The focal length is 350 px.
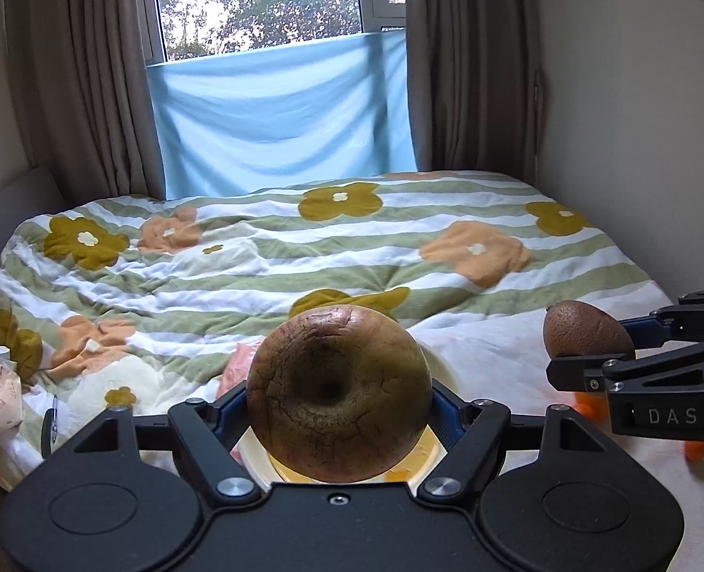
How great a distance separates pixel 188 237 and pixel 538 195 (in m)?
1.228

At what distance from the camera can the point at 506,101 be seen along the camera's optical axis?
4.123 ft

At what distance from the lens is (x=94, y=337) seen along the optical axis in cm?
68.8

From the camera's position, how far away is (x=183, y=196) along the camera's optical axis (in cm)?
147.7

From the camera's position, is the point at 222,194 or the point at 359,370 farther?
the point at 222,194

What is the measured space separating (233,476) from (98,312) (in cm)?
96.4

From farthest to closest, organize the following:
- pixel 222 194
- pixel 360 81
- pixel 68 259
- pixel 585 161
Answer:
pixel 222 194 → pixel 360 81 → pixel 585 161 → pixel 68 259

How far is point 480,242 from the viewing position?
879 mm

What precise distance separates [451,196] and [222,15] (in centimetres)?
120.4

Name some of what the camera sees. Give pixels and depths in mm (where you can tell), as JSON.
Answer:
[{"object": "small white carton", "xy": [3, 384]}, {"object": "light blue sheet", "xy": [280, 116], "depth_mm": 1359}, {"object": "big yellowish apple", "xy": [340, 395], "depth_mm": 112}]

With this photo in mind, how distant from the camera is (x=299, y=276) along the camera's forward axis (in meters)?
0.831

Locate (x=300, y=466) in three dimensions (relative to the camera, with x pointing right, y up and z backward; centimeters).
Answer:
(-1.7, -6.1, -10.7)

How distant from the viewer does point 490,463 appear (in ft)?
0.235

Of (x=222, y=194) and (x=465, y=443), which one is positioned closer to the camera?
(x=465, y=443)

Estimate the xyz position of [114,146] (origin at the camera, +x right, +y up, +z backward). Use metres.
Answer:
(-0.968, 0.594, -1.119)

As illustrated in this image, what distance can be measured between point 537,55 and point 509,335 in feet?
4.498

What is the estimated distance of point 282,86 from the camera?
129.0 cm

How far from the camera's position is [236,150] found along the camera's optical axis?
1405 millimetres
